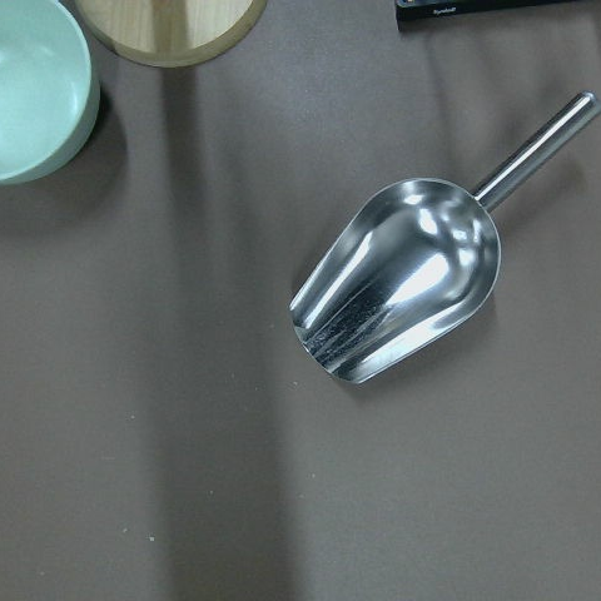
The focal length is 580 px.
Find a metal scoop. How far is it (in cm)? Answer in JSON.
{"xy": [412, 268], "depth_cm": 37.3}
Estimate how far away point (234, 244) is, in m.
0.407
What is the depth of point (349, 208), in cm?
40.6
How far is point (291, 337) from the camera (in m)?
0.400
